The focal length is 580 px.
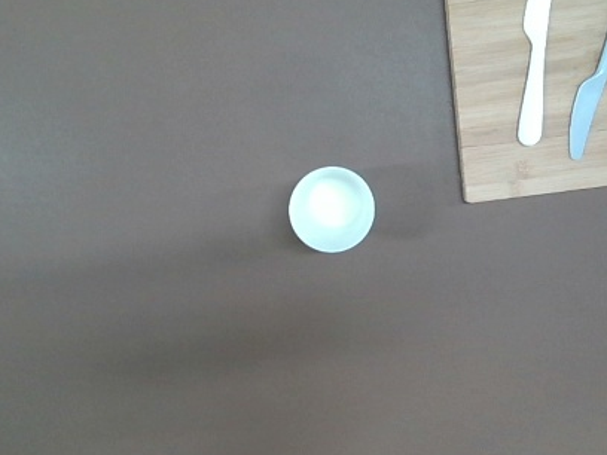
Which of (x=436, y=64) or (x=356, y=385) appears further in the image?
(x=356, y=385)

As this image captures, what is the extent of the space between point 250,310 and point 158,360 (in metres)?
0.120

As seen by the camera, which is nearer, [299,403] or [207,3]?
[207,3]

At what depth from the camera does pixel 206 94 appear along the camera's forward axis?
597 millimetres

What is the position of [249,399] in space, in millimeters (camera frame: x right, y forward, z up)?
(-61, 635, -192)

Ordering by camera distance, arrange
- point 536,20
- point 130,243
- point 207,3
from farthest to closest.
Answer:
point 130,243
point 207,3
point 536,20

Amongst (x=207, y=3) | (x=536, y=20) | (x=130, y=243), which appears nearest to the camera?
(x=536, y=20)

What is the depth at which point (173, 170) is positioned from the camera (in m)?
0.610

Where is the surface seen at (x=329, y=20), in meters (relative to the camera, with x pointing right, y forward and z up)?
(0.026, 0.575, 0.200)

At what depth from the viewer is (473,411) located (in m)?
0.611

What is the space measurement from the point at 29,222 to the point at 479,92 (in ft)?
1.581

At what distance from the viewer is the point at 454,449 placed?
61.9 cm

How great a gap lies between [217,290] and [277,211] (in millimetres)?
107

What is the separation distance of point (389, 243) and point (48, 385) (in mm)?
415

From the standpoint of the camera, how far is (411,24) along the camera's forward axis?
1.862ft

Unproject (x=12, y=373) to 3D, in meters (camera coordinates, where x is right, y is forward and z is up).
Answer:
(-0.327, 0.659, -0.166)

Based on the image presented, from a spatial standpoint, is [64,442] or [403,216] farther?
[64,442]

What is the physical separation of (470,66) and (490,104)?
0.134 feet

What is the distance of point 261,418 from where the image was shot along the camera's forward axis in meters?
0.637

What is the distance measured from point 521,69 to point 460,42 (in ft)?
0.208

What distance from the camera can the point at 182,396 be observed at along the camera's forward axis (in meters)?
0.642

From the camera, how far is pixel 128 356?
64.2cm

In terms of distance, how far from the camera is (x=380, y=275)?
0.603 m
